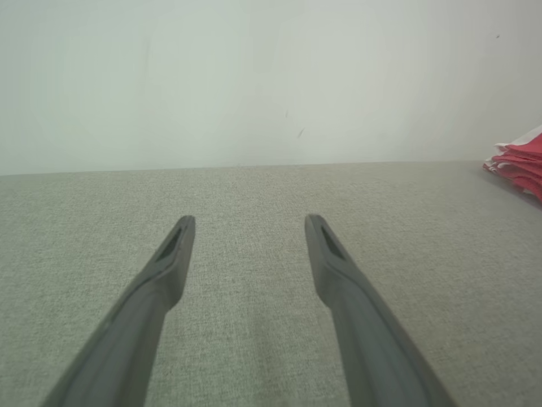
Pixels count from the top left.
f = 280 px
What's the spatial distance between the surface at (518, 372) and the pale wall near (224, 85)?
50 centimeters
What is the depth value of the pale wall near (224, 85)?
48 centimeters
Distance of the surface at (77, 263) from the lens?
18 centimeters
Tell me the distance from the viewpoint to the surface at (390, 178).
39 centimeters
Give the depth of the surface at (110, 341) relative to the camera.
6 centimeters
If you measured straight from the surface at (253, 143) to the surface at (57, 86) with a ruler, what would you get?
35 centimeters
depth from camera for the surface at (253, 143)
54 centimeters
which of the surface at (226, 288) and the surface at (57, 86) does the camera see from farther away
the surface at (57, 86)
